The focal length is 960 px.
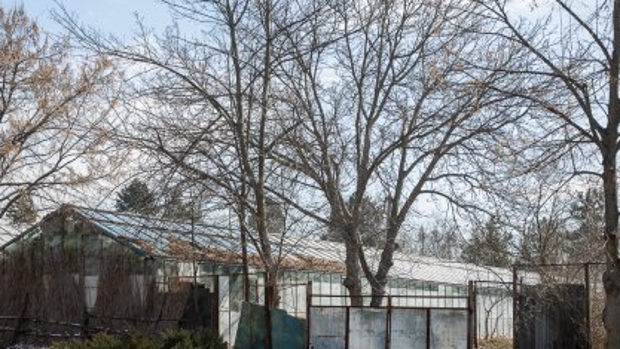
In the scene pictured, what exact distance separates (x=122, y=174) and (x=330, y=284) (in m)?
10.5

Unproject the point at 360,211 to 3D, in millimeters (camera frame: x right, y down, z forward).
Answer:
(1276, 945, 24506)

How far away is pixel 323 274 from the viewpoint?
3101 cm

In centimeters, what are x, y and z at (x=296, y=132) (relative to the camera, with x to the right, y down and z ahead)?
(-33, -102, 2366)

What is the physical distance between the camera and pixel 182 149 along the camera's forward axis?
2236cm

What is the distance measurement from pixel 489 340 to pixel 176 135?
1545cm

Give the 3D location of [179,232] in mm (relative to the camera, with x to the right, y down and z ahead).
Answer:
(-3621, 1604, 26415)

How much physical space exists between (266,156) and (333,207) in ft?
6.89

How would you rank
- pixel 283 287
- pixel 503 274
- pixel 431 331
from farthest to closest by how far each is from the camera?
1. pixel 503 274
2. pixel 283 287
3. pixel 431 331

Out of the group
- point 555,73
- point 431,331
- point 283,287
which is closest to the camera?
point 555,73

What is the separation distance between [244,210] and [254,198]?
49cm

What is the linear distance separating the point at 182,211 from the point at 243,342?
374 centimetres

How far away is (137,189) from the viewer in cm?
2594

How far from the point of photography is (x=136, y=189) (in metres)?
26.2

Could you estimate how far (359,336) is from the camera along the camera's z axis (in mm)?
21886

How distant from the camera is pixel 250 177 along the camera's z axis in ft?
74.3

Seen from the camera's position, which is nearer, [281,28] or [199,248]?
[281,28]

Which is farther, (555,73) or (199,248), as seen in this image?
(199,248)

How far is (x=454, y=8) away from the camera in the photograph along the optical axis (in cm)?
2202

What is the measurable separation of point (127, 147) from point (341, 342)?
266 inches

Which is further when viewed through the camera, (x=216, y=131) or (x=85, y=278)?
(x=85, y=278)

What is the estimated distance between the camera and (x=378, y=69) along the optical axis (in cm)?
2384

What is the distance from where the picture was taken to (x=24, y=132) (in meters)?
22.4
